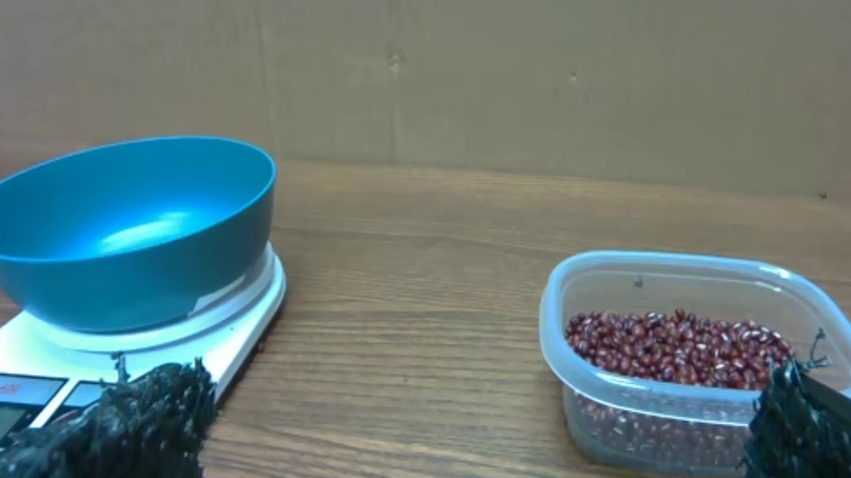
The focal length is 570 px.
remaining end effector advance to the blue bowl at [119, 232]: 28 centimetres.
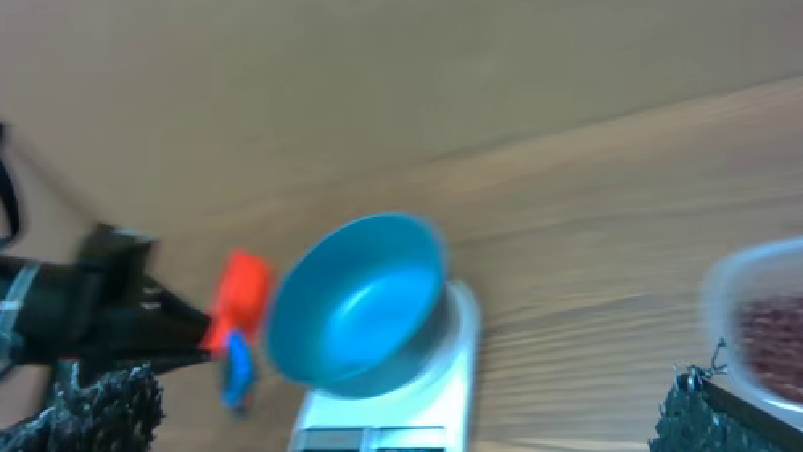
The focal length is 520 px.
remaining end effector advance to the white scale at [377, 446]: 22 centimetres.
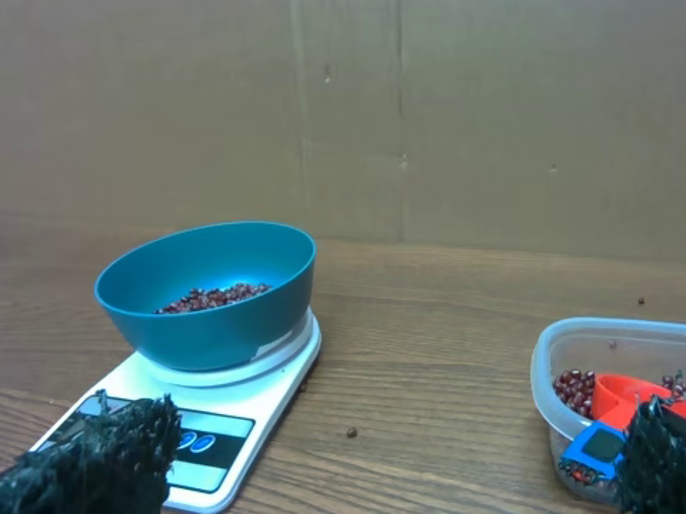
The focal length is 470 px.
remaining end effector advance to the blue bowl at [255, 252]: 34 centimetres.
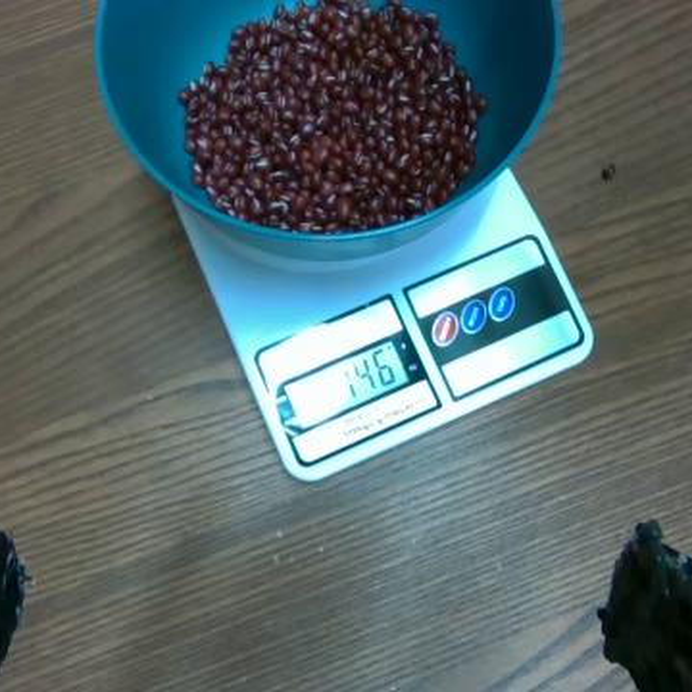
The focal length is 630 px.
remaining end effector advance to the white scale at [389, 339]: 18 centimetres.
